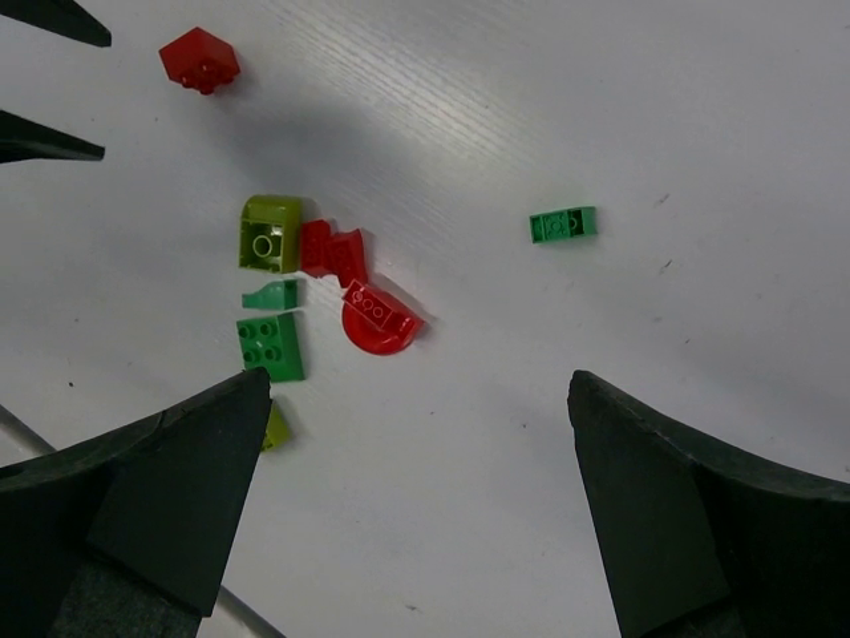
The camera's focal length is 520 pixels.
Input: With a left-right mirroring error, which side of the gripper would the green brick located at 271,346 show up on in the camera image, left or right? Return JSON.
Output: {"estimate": "right"}
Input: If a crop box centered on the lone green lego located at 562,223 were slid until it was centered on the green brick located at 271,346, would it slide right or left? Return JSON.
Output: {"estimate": "left"}
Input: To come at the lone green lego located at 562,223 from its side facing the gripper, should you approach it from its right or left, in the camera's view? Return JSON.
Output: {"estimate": "left"}
